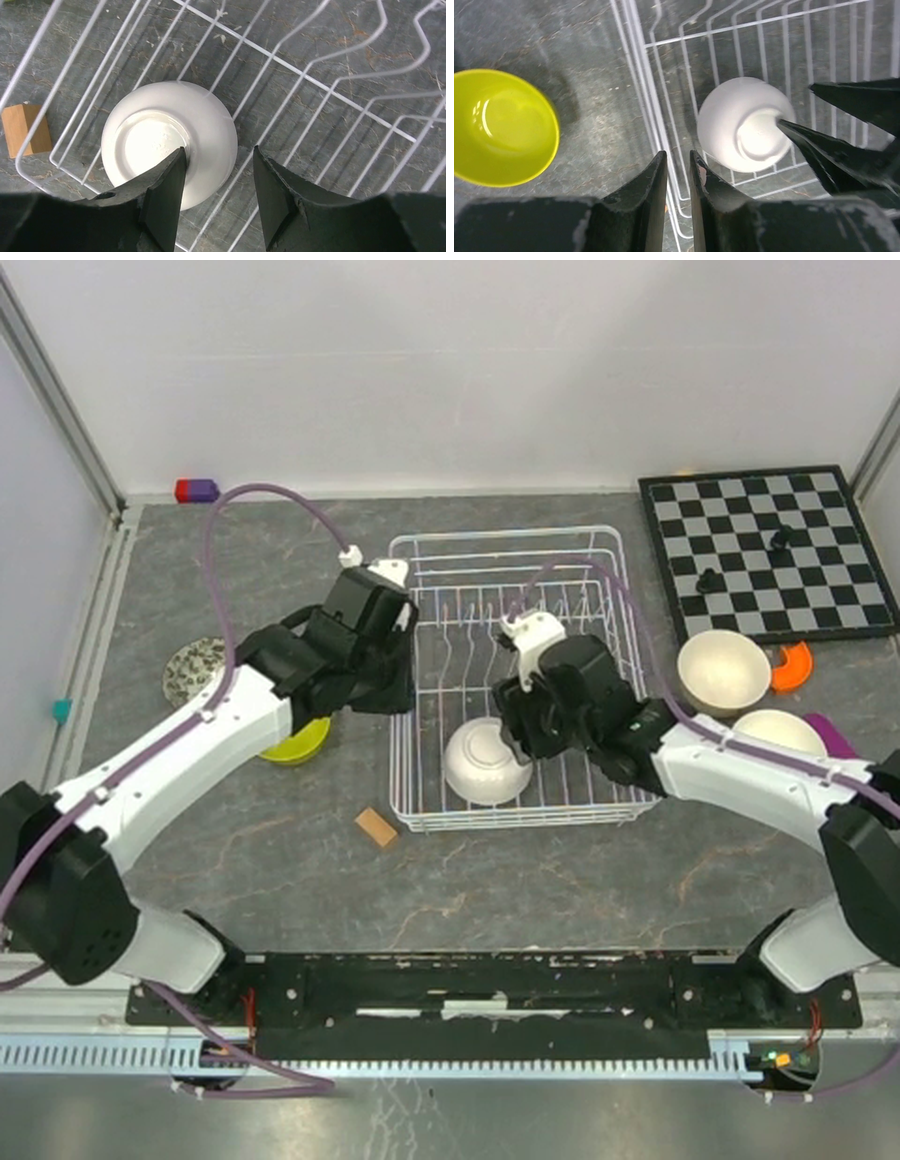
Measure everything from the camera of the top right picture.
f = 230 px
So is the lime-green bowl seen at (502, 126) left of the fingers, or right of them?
left

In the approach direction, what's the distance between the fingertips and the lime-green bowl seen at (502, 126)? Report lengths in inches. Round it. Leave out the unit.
3

